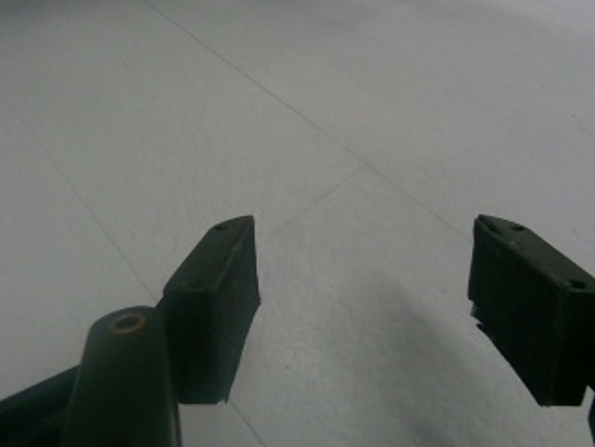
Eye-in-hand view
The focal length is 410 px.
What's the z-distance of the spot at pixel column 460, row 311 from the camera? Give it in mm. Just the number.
128
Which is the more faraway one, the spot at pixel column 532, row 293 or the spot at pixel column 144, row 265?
spot at pixel column 144, row 265
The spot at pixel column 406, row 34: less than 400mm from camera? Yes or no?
Yes
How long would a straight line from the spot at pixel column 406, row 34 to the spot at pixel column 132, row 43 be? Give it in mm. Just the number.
148
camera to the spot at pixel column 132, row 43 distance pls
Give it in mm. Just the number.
224
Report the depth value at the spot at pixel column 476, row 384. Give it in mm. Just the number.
115
